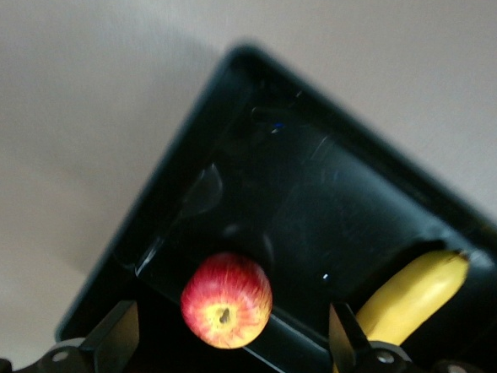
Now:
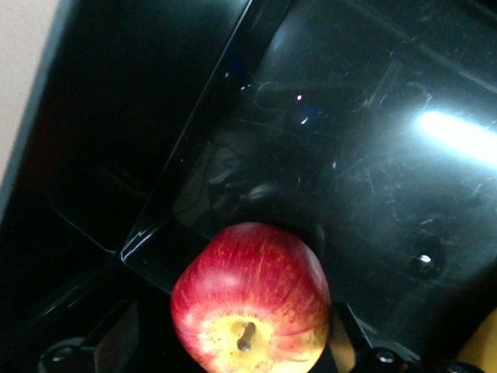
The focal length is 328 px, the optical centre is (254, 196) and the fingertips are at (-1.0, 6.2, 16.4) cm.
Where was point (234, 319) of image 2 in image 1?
[217, 307]
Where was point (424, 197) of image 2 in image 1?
[323, 241]
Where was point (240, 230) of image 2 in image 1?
[216, 258]
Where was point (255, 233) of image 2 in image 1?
[225, 259]
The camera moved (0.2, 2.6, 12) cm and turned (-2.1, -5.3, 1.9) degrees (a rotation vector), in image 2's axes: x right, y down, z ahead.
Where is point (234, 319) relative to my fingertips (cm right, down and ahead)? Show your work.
In image 1: (217, 307)
Lens distortion: small
Without the rotation = (217, 307) rotated by (2.1, 5.3, -1.9) degrees = (251, 294)
Disparity in y = 294 - 319 = -25 px
Pixels from centre = 294 - 196 = 98 px
Depth = (focal length * move down - pixels from centre * move ahead) / disparity = (328 * 2.6 - 98 * 12) / (-25) = (852.8 - 1176) / (-25) = -323.2 / (-25) = 12.9 cm
Right of the camera = (x - centre x) * depth / focal length = (234 - 254) * 12.9 / 328 = -0.8 cm
Down from the camera = (y - centre y) * depth / focal length = (319 - 196) * 12.9 / 328 = 4.8 cm
From the fingertips = (right, down, depth) - fingertips = (-0.8, 4.8, 12.9) - (-1.0, 6.2, 16.4) = (0.2, -1.4, -3.5) cm
Would the fingertips close on that exact spot? maybe
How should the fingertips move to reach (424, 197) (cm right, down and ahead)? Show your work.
In image 1: (323, 241)
Lens distortion: small
Without the rotation = (323, 241) rotated by (2.1, 5.3, -1.9) degrees = (356, 227)
Disparity in x = 356 - 424 = -68 px
Pixels from centre = 356 - 254 = 102 px
Depth = (focal length * move right - pixels from centre * move ahead) / disparity = (328 * 0.2 - 102 * 12) / (-68) = (65.6 - 1224) / (-68) = -1158.4 / (-68) = 17.0 cm
Right of the camera = (x - centre x) * depth / focal length = (424 - 254) * 17.0 / 328 = 8.8 cm
Down from the camera = (y - centre y) * depth / focal length = (197 - 196) * 17.0 / 328 = 0.1 cm
From the fingertips = (right, down, depth) - fingertips = (8.8, 0.1, 17.0) - (-1.0, 6.2, 16.4) = (9.8, -6.1, 0.6) cm
Would the fingertips close on that exact spot? no
